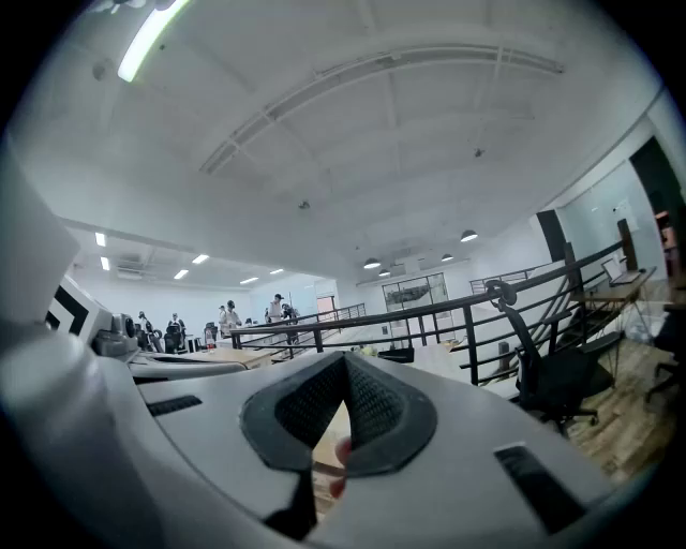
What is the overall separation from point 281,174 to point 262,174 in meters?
0.369

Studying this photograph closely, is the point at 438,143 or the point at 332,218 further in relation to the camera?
the point at 332,218

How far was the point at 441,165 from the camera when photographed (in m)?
2.869

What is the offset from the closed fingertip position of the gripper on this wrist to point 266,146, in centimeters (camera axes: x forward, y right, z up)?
(195.2, -125.8, 208.7)

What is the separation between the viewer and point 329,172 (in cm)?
293.6

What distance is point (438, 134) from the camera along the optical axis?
2140mm

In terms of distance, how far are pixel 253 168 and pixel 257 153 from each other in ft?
1.168

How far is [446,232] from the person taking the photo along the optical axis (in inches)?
220.50

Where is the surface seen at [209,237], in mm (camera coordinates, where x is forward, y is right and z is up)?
(2044, -2093, 548)

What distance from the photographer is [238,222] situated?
256.5 centimetres

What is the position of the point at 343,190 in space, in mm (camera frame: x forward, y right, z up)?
(3495, -38, 1906)

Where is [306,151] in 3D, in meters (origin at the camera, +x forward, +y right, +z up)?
(2.371, -0.674, 2.090)

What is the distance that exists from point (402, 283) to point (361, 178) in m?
4.347

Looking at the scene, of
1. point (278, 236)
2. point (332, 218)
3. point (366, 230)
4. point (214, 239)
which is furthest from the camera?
point (366, 230)

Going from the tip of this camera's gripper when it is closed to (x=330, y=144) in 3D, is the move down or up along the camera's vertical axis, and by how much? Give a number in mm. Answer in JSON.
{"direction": "up", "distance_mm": 2234}

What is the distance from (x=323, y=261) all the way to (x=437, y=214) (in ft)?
13.486

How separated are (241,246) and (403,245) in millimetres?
5609

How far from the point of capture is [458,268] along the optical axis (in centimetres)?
570.1

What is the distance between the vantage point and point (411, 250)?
244.15 inches

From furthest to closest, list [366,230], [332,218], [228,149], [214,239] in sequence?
[366,230] > [332,218] > [214,239] > [228,149]

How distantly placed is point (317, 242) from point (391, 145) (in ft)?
11.154

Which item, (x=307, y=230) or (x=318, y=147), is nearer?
(x=318, y=147)

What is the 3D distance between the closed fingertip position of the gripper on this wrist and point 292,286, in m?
6.435

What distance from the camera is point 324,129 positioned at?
2.022m

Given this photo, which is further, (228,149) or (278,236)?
(278,236)

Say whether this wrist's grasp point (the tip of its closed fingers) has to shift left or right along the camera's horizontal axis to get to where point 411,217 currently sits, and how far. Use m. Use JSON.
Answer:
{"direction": "right", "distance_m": 2.108}

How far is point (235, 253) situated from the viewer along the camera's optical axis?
2474mm
